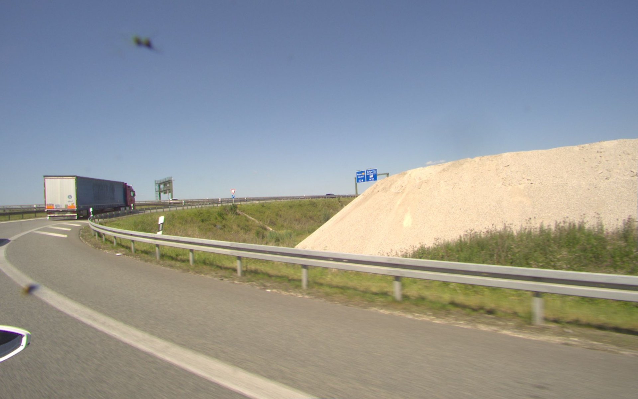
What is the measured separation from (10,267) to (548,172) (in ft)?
113

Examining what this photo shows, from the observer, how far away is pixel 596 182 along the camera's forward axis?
25187 millimetres

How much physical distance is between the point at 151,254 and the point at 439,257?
1140 centimetres

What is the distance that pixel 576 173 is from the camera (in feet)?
87.9

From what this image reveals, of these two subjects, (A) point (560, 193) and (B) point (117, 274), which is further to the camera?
(A) point (560, 193)

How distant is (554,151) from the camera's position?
30085 millimetres

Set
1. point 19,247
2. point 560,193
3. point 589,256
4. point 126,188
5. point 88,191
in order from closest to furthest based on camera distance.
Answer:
point 589,256
point 19,247
point 560,193
point 88,191
point 126,188

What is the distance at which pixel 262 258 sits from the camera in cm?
717

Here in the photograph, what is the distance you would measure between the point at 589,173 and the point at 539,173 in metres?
3.36

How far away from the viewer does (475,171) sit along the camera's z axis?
32491 millimetres

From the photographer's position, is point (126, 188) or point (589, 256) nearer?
point (589, 256)

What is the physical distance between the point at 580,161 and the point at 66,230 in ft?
128

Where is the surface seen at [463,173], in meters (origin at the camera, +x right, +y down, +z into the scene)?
(14.49, -3.08, 32.91)

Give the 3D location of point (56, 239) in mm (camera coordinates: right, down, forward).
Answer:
(-12635, 1552, 15657)

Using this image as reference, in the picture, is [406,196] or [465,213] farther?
[406,196]

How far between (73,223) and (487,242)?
30.3 metres

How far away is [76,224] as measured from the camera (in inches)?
1011

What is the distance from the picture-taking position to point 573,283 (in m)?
10.2

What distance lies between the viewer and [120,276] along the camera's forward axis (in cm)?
758

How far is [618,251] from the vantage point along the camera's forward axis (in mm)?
11173

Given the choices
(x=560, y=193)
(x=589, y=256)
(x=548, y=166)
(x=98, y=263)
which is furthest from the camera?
(x=548, y=166)

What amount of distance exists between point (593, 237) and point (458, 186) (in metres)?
20.1

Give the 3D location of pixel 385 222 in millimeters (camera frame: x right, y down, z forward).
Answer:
(6454, 1593, 31946)
